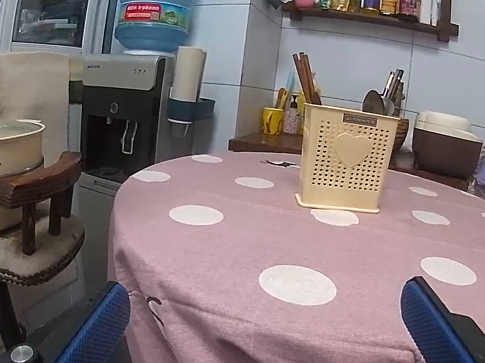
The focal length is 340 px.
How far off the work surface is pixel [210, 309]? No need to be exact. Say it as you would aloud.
Zero centimetres
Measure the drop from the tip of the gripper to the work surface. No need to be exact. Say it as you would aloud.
Nine centimetres
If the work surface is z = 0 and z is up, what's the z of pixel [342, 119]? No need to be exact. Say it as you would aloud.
Fourteen centimetres
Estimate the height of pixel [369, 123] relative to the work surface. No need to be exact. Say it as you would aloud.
Fourteen centimetres
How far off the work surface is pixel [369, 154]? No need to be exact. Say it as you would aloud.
Nine centimetres
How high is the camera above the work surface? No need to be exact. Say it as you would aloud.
Sixteen centimetres
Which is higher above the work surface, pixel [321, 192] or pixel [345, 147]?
Pixel [345, 147]
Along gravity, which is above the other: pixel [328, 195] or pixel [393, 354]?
Pixel [328, 195]
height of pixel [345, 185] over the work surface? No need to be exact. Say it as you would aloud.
Four centimetres
